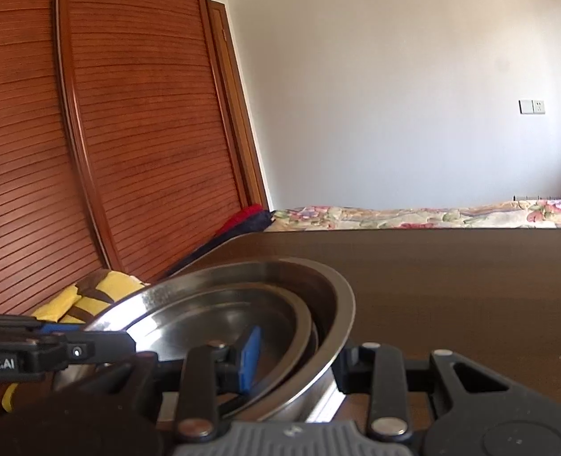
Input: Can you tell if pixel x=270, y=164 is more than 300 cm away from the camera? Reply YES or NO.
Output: NO
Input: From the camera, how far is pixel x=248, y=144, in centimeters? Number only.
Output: 232.5
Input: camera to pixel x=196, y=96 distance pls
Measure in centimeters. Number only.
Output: 120.6
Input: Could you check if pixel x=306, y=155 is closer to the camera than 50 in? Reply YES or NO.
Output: NO
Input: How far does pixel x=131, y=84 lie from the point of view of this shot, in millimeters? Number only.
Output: 943
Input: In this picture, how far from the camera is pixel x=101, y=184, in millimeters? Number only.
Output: 863
